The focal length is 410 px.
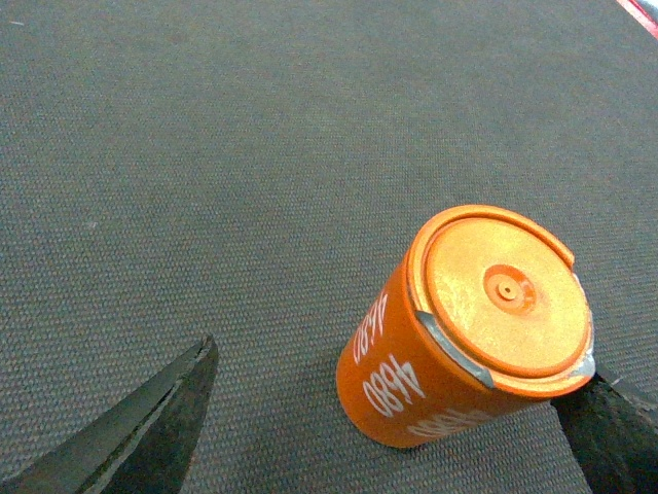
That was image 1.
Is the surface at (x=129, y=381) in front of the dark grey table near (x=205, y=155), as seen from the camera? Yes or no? yes
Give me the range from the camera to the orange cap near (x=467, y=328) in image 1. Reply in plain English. Around 7.9 centimetres.
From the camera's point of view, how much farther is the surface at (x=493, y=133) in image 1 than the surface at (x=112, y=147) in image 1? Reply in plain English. About 6.3 centimetres further away.
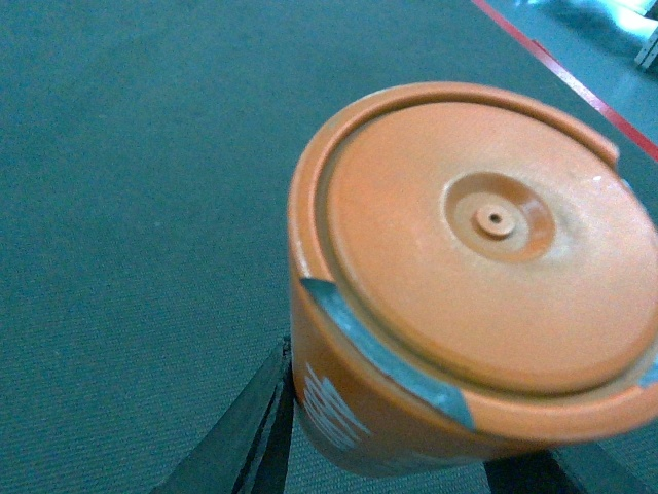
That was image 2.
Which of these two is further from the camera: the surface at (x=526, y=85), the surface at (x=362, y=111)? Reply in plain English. The surface at (x=526, y=85) is farther.
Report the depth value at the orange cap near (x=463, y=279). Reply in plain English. Maybe 5.7 centimetres.
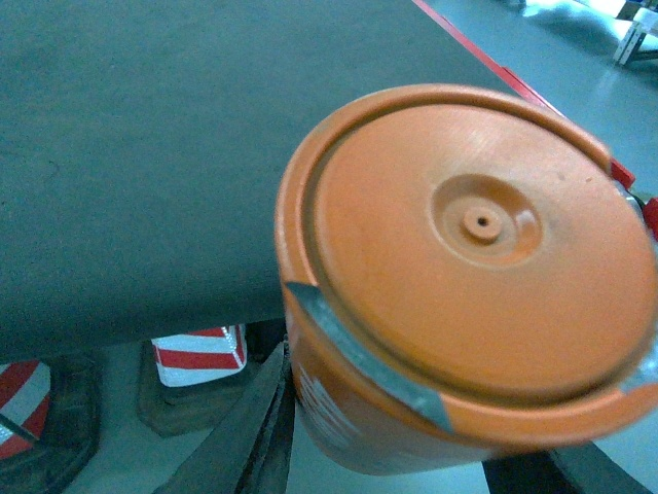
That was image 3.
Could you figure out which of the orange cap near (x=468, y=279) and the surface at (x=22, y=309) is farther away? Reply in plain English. The surface at (x=22, y=309) sits farther back.
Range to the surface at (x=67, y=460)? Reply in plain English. Maybe 84.9 centimetres.
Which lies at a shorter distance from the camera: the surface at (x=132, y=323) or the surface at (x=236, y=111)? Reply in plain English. It looks like the surface at (x=132, y=323) is nearer.
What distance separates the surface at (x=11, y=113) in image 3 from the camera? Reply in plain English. Maybe 49.9 centimetres.
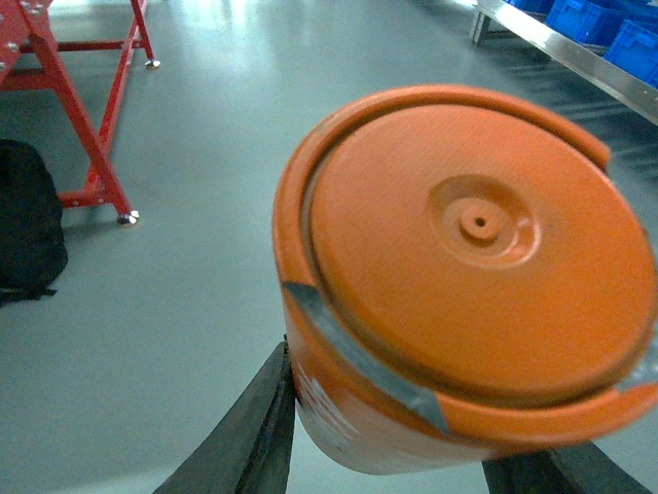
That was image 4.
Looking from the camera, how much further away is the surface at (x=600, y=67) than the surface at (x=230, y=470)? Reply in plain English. It's 166.9 centimetres farther away.
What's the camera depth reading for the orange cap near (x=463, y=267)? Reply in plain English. Estimated at 6.4 centimetres.
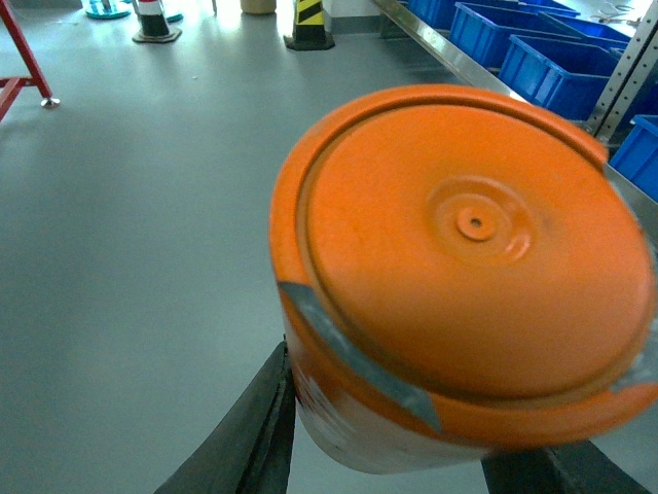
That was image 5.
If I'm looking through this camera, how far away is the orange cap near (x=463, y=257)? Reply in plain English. 7.0 centimetres, roughly.
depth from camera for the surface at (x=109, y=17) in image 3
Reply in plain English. 75.3 centimetres from the camera.
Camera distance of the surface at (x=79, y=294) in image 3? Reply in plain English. Looks like 32.9 centimetres.
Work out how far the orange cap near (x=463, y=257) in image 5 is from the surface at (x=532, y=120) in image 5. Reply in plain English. Around 2.5 centimetres, point to point.
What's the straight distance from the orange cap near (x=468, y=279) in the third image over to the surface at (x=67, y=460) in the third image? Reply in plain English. 107.4 centimetres or so.
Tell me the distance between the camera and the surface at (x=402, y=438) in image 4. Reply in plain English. That's 6.8 centimetres.
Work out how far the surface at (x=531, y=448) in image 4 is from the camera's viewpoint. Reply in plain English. Roughly 6.1 centimetres.
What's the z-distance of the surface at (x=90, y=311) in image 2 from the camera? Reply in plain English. 22.4 centimetres, roughly.
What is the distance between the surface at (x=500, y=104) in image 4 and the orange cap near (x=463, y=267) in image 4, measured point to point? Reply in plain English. Straight line: 2.8 centimetres.
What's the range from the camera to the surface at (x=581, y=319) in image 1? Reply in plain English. Estimated at 8.6 centimetres.
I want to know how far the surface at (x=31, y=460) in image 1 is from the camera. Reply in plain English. It's about 12.6 centimetres away.
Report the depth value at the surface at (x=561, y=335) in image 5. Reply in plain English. Somewhere near 6.9 centimetres.
